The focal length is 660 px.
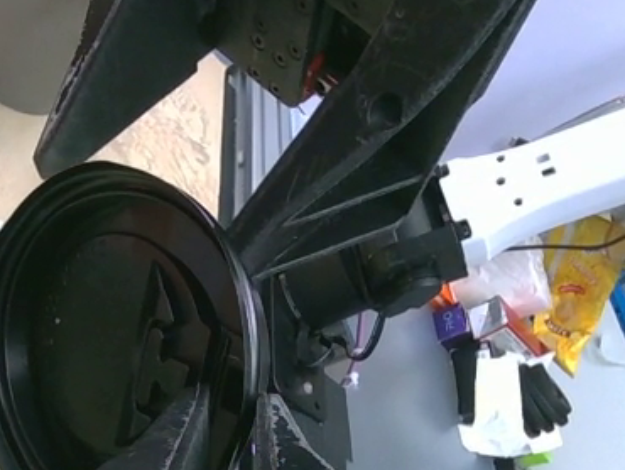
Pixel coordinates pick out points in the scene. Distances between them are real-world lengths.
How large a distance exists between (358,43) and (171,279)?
0.10 meters

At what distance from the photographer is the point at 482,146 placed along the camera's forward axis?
0.81 meters

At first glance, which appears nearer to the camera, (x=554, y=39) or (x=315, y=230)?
(x=315, y=230)

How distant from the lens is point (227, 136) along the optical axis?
1.942 feet

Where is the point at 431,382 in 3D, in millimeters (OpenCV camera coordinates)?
(137, 172, 763)

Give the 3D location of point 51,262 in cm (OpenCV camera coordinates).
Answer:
(-7.0, 0.7, 17.2)

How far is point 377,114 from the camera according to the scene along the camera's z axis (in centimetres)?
16.1

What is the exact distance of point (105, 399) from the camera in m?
0.16

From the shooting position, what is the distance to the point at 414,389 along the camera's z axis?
703 mm

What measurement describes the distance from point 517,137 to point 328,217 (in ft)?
2.11

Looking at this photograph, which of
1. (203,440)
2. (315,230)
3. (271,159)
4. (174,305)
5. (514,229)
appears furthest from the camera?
(271,159)

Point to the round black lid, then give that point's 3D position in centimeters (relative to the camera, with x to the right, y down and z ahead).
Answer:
(114, 333), at (-5.1, 2.5, 16.3)

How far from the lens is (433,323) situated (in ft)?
2.83

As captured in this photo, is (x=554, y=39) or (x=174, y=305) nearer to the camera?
(x=174, y=305)

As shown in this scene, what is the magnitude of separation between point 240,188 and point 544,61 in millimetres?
373

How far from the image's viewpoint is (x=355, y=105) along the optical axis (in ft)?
0.53

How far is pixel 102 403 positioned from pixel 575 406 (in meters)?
2.48

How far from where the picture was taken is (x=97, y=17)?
190 millimetres
